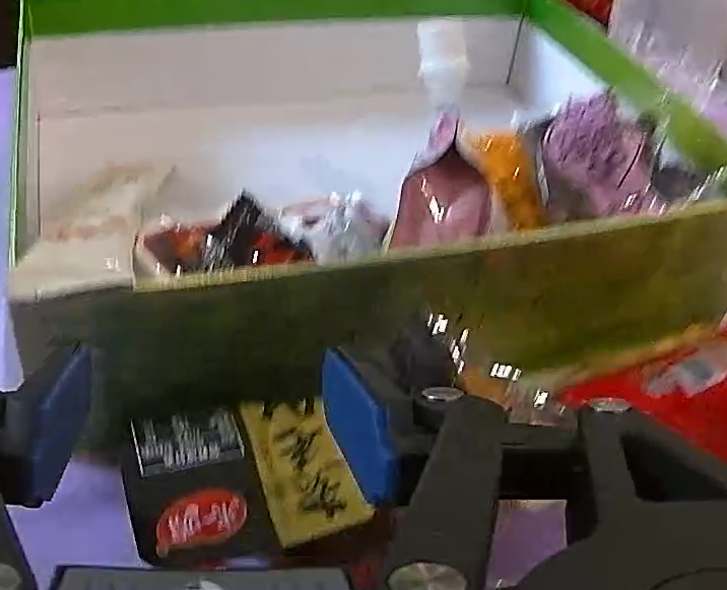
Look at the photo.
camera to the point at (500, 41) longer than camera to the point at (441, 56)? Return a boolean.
true

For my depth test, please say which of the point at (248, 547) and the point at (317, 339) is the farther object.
the point at (317, 339)

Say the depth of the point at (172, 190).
32.3 cm

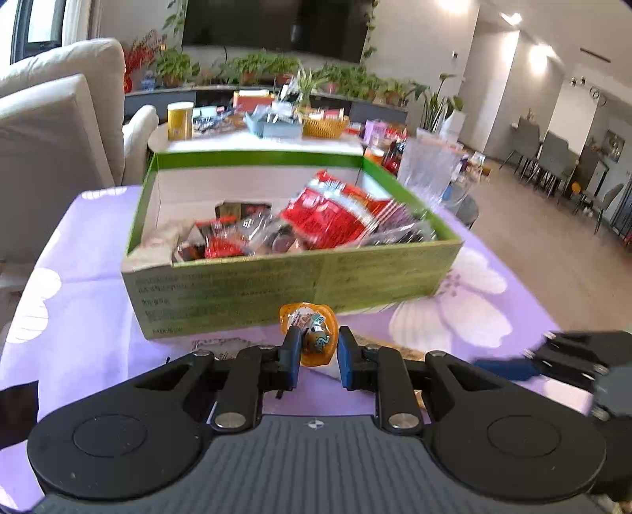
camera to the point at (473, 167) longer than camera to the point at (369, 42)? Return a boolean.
true

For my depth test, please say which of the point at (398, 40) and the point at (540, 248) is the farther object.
the point at (398, 40)

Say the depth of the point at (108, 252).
24.9 cm

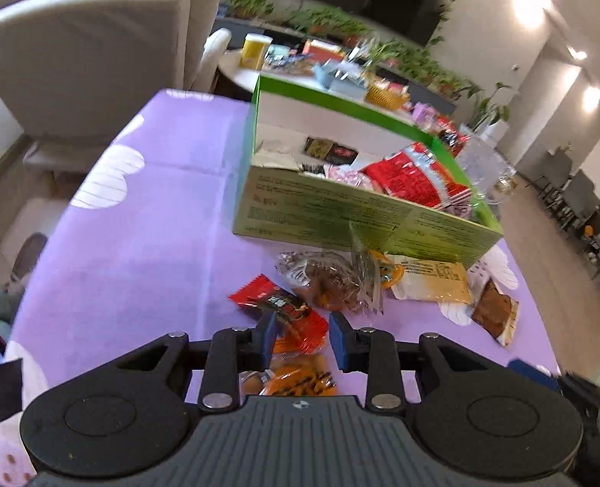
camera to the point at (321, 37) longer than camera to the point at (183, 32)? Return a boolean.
true

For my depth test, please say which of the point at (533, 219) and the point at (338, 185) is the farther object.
the point at (533, 219)

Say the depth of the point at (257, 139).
33.5 cm

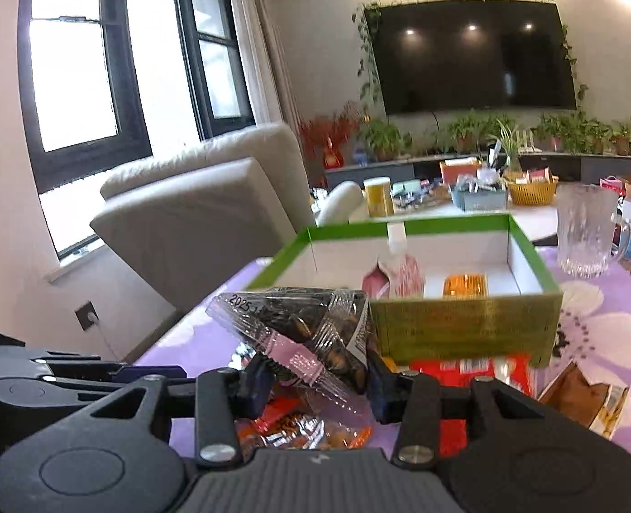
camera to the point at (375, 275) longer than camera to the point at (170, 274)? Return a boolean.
false

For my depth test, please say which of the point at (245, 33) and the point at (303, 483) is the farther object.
the point at (245, 33)

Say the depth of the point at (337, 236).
46.1 cm

